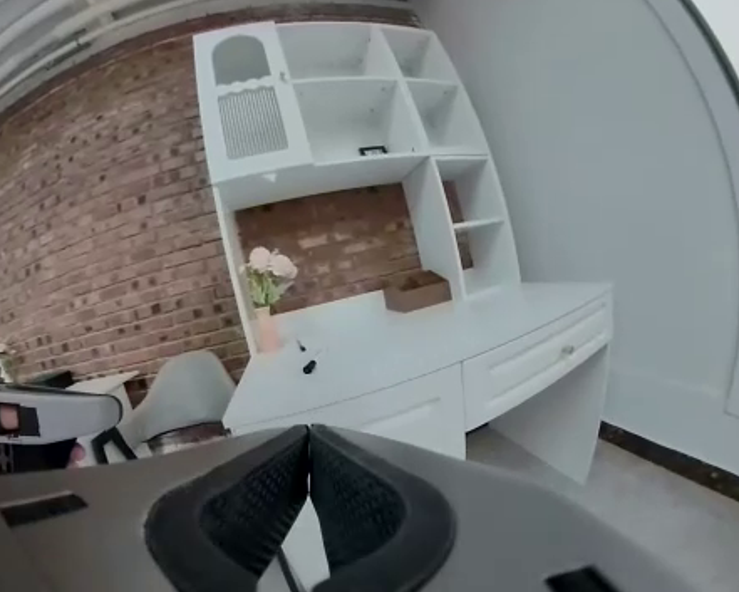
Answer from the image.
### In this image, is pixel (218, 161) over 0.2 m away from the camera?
Yes

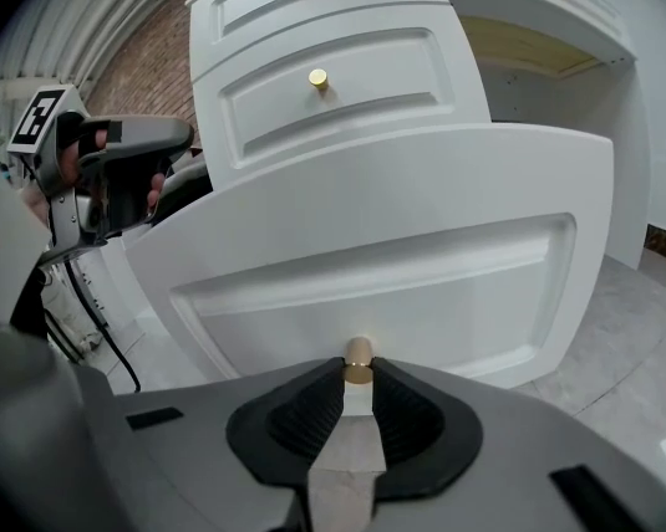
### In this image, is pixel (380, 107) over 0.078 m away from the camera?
Yes

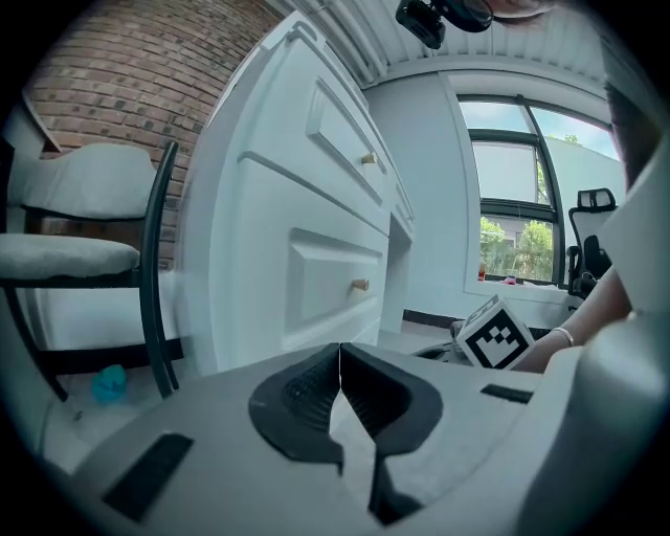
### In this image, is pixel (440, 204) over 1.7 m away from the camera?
No

